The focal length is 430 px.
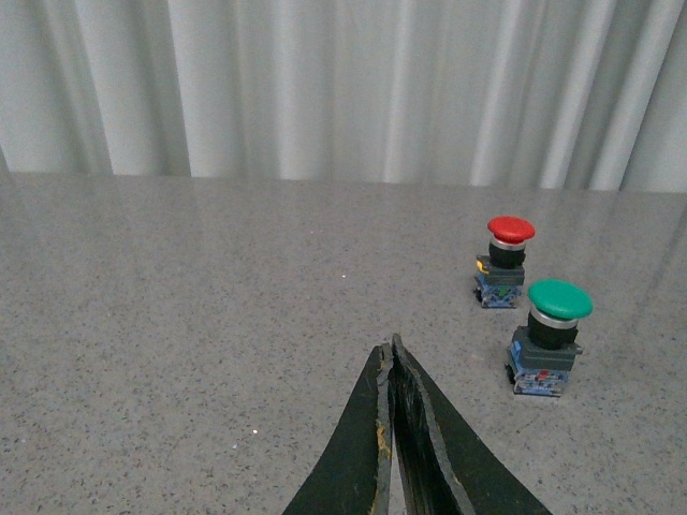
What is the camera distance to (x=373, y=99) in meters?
0.63

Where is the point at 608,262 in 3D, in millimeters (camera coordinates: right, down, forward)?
(291, -2, 467)

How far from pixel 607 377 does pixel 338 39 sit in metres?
0.54

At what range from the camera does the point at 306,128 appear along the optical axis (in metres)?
0.65

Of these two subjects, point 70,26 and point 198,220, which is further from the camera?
point 70,26

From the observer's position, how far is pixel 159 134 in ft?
2.23

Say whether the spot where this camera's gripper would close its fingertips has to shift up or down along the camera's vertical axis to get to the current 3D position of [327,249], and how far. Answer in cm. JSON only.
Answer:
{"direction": "up", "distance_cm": 3.5}

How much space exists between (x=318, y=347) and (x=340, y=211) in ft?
0.93

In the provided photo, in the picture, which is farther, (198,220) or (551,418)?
(198,220)

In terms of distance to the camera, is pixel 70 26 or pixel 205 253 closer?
pixel 205 253

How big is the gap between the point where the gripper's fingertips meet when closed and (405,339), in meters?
0.25

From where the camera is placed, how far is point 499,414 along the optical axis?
0.28 meters

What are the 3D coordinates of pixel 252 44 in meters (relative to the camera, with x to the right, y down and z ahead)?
(-0.130, -0.315, 0.611)

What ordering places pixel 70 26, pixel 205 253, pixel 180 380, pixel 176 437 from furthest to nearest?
pixel 70 26 → pixel 205 253 → pixel 180 380 → pixel 176 437

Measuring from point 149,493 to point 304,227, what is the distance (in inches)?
13.78

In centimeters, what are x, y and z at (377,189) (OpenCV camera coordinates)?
(5.3, -11.6, 66.7)

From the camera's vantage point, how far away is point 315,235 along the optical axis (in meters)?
0.51

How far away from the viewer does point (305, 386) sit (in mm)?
293

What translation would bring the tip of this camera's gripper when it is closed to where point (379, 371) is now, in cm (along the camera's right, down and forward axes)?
(-0.3, 0.3, -1.6)

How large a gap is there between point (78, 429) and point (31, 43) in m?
0.62

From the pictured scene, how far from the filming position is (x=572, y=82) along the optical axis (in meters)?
0.60

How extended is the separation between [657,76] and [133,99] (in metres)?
0.76

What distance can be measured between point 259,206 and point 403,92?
0.26 m

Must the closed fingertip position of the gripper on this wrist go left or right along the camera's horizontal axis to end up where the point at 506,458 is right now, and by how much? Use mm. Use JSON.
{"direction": "right", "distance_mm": 84}

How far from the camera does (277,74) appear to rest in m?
0.61

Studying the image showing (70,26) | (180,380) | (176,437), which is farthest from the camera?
(70,26)

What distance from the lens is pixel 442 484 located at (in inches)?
2.41
